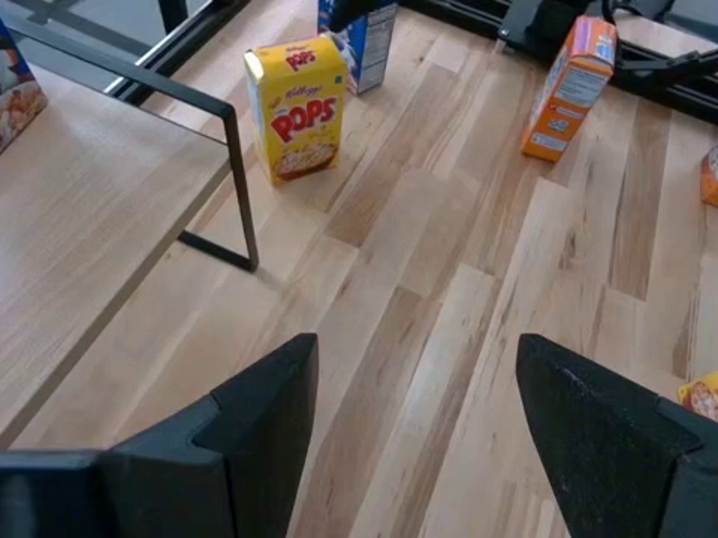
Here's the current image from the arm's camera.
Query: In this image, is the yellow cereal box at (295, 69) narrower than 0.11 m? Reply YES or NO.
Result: YES.
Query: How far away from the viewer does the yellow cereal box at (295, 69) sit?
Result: Around 0.376 m.
